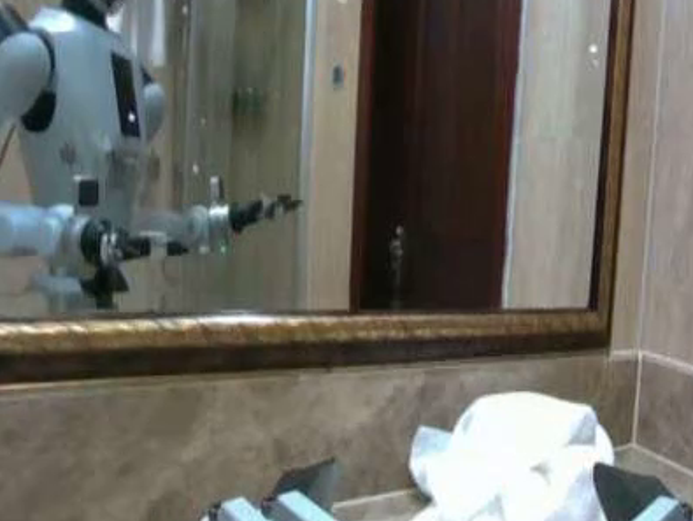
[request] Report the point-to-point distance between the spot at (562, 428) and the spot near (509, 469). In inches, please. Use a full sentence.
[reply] distance from the spot at (562, 428) to the spot near (509, 469) is roughly 3.0 inches
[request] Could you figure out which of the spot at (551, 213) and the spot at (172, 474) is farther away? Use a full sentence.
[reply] Of the spot at (551, 213) and the spot at (172, 474), the more remote from the camera is the spot at (551, 213).
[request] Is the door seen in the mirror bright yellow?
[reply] No, the door is dark reddish-brown.
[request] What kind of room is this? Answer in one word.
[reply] Bathroom
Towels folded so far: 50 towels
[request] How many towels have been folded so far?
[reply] 50 towels
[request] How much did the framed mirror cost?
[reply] Can't tell from the photo.
